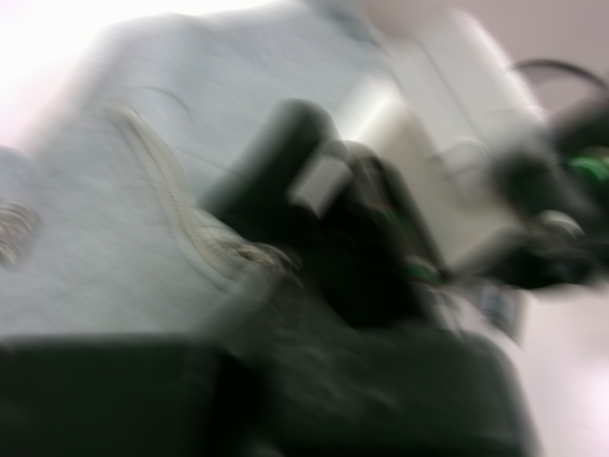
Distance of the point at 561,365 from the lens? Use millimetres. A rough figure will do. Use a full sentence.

The range from the camera to the point at 561,365 is 619 millimetres.

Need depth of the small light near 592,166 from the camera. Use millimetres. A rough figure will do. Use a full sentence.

From where the picture was taken, the small light near 592,166 is about 143 millimetres away.

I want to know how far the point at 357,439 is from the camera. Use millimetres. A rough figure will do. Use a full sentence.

In camera coordinates, the point at 357,439 has a depth of 30 millimetres.

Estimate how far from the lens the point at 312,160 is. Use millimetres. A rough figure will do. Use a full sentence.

The photo places the point at 312,160 at a depth of 147 millimetres.

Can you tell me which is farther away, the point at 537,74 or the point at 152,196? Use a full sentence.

Of the two, the point at 537,74 and the point at 152,196, the farther is the point at 537,74.

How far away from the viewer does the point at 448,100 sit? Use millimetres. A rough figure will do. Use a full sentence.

From the look of it, the point at 448,100 is 103 millimetres from the camera.

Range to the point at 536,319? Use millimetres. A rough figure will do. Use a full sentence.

The point at 536,319 appears at a camera distance of 627 millimetres.

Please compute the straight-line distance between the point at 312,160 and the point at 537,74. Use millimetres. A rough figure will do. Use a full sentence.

The distance of the point at 312,160 from the point at 537,74 is about 681 millimetres.

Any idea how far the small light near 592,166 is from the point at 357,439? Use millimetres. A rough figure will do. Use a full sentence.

Measured in 3D, the distance from the small light near 592,166 to the point at 357,439 is 160 millimetres.

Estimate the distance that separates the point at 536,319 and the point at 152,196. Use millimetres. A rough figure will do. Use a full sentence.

As the crow flies, the point at 536,319 to the point at 152,196 is 672 millimetres.

